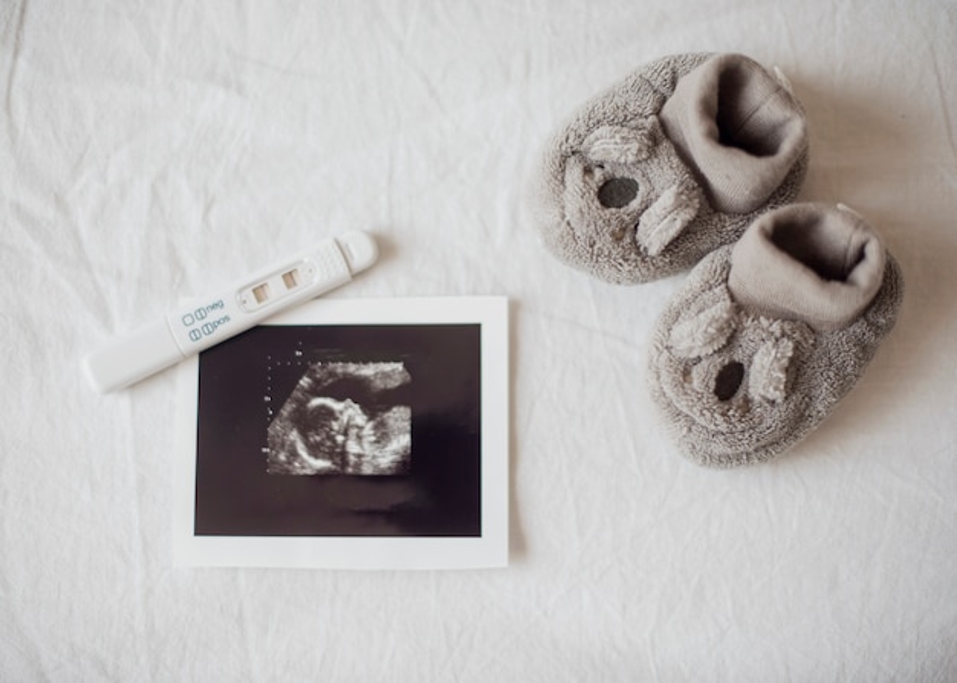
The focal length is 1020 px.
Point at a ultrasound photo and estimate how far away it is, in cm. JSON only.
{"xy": [349, 437], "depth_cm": 36.6}
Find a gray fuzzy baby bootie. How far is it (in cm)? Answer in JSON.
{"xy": [668, 167], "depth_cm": 34.6}
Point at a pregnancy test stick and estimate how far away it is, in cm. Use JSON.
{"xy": [230, 310], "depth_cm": 36.5}
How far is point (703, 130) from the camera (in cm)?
33.5
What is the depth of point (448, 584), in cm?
36.4
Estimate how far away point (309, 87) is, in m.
0.38
